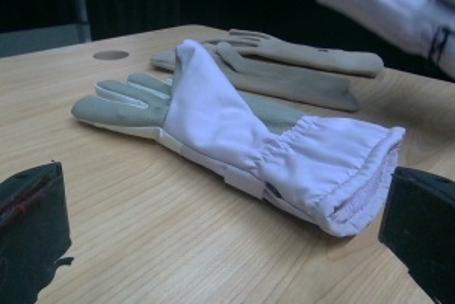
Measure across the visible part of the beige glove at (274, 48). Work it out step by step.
Actual span ~ 22.9 cm
Endpoints: (217, 38), (381, 68)
Apparent span = sqrt((381 - 217)**2 + (68 - 38)**2) = 167 px
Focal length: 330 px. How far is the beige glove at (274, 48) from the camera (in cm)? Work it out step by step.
Depth = focal length * actual span / apparent span = 330 * 22.9 / 167 = 45.3 cm
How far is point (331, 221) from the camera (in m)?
0.158
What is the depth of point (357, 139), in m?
0.191
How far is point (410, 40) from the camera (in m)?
0.239
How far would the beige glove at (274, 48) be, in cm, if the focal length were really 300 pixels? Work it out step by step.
Depth = focal length * actual span / apparent span = 300 * 22.9 / 167 = 41.1 cm
